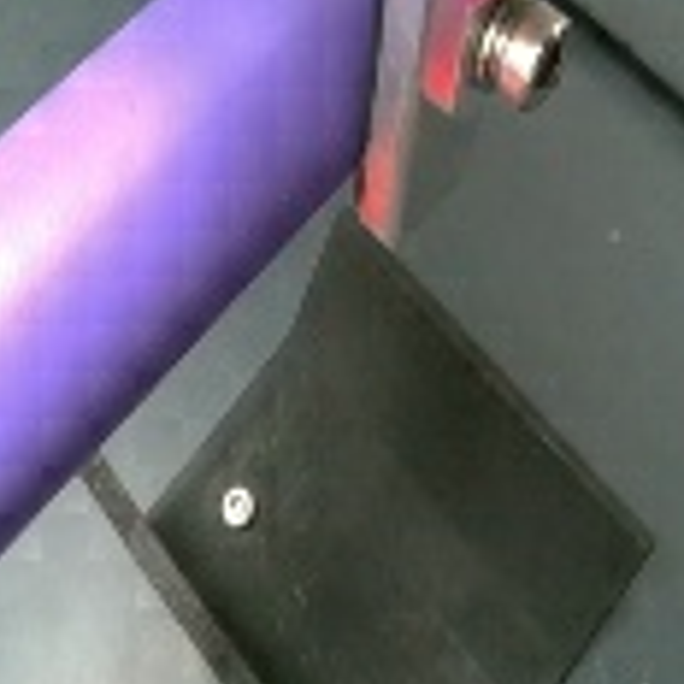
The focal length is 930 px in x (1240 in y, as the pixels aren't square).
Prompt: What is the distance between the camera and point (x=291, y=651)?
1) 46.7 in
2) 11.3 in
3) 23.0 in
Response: 2)

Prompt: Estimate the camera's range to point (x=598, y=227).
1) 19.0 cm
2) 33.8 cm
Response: 2)

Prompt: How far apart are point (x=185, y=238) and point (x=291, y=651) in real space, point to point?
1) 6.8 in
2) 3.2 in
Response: 1)

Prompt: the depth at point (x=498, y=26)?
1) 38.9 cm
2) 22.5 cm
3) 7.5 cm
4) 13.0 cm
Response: 4)

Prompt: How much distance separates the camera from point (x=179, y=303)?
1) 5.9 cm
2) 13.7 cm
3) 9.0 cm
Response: 2)

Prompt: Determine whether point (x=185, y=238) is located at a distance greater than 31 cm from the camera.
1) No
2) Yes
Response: 1)

